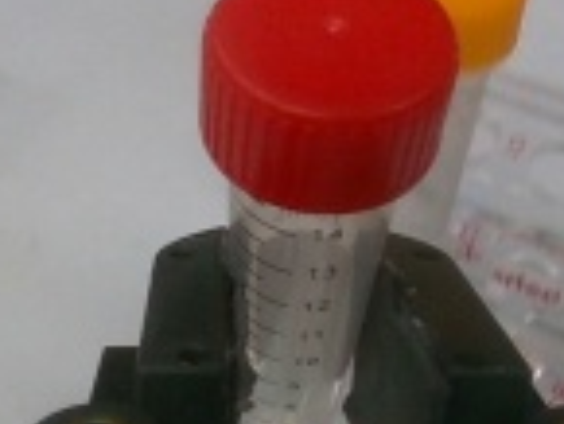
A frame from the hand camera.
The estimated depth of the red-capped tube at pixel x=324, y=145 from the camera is 5.4 centimetres.
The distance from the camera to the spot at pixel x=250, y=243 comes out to 7.3 centimetres.
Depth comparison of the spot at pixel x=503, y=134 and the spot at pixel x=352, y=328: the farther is the spot at pixel x=503, y=134.
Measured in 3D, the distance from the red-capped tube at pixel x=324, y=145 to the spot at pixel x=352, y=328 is 3.6 centimetres.
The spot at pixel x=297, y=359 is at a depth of 8.7 centimetres.
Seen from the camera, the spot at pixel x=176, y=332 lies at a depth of 7.8 centimetres.
